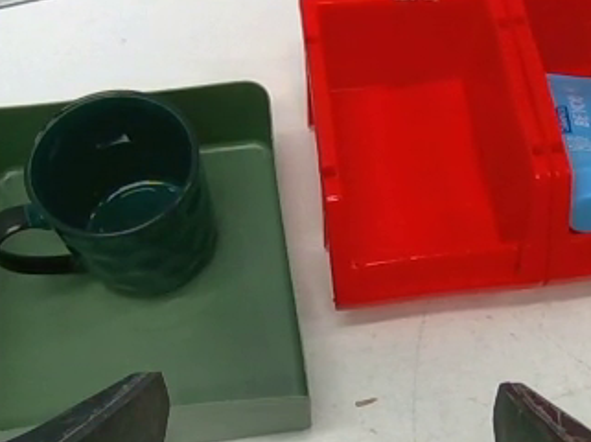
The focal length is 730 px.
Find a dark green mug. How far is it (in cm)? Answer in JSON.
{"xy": [116, 185], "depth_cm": 43.8}
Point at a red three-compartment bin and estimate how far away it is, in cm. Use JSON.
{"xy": [442, 161], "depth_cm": 46.3}
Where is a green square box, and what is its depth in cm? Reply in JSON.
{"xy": [26, 345], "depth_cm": 41.5}
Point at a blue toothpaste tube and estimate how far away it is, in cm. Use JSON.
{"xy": [573, 93], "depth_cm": 46.0}
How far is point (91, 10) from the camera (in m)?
0.517
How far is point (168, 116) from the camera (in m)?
0.384
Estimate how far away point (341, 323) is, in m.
0.427
